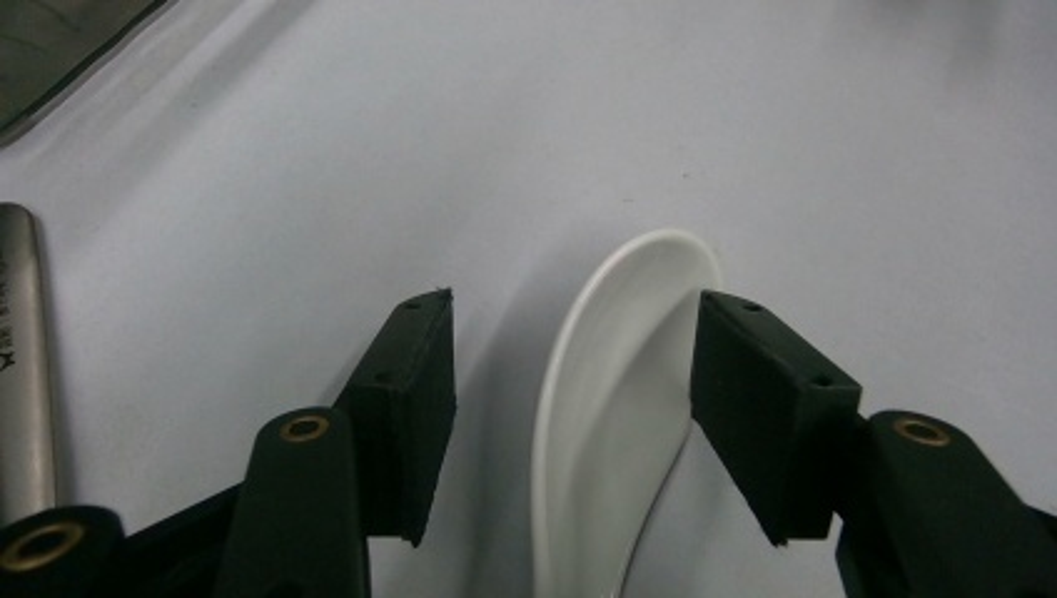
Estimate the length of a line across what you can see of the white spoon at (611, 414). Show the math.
Real span ≈ 2.8 cm
Opposite edges: (538, 398), (687, 431)
Span in the image = √((687 − 538)² + (431 − 398)²) = 153 px
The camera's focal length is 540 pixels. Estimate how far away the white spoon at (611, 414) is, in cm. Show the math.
Depth = focal length × real span ÷ span in the image = 540 × 2.8 ÷ 153 = 9.9 cm
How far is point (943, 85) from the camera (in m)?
0.162
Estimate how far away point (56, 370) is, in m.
0.103
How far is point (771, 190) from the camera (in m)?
0.140
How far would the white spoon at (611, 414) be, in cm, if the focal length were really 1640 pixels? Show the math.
Depth = focal length × real span ÷ span in the image = 1640 × 2.8 ÷ 153 = 30.0 cm
